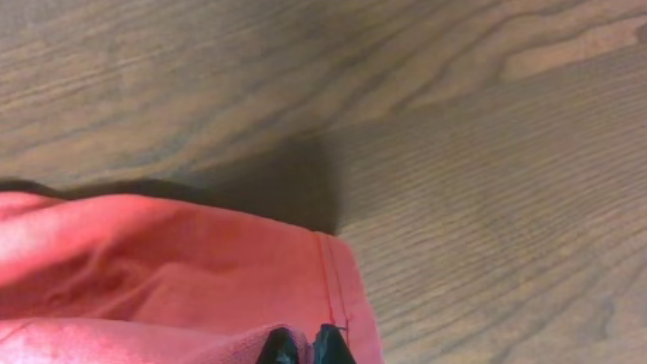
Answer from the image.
(1) From the surface at column 482, row 239, how far is the surface at column 372, row 209? Reply in plain English.
Solution: Roughly 0.074 meters.
(2) how far away is the surface at column 372, row 209 from the camera in this shot
Reply in plain English.
Solution: 0.301 meters from the camera.
(3) Report the point-to-point distance between the surface at column 274, row 150 and the surface at column 82, row 225. Reply in plain English.
Solution: That's roughly 0.131 meters.
